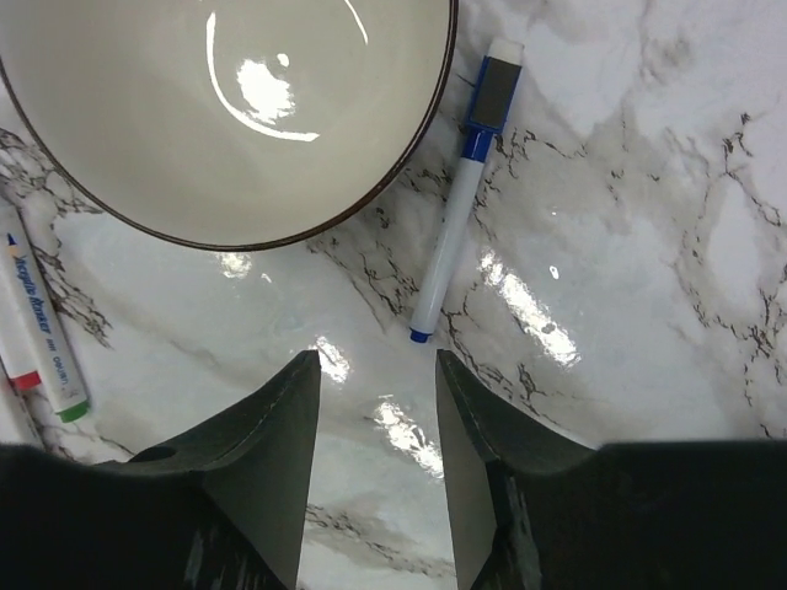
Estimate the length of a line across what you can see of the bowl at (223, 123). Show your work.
Physical size ≈ 10.2 cm
Edge pixels: (27, 125), (427, 125)
Size in the image = 427 - 27 = 400 px
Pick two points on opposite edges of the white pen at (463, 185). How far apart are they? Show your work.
Physical size ≈ 11.0 cm
Edge pixels: (416, 340), (509, 41)
Size in the image = sqrt((509 - 416)^2 + (340 - 41)^2) = 313 px
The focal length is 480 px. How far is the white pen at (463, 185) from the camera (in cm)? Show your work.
Distance = focal length * physical size / size in the image = 480 * 11.0 / 313 = 16.9 cm
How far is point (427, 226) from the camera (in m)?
0.185
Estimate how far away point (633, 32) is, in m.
0.164
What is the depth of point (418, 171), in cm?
18.0
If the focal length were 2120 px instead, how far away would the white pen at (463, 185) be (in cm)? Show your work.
Distance = focal length * physical size / size in the image = 2120 * 11.0 / 313 = 74.5 cm
